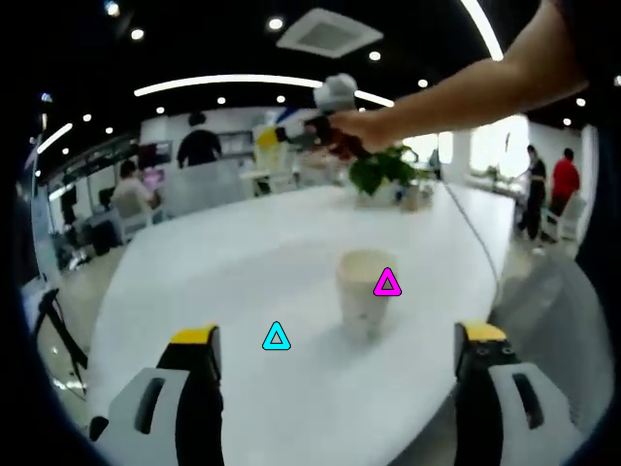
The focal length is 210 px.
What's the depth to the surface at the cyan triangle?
26 centimeters.
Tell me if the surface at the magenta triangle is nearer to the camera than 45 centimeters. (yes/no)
Yes.
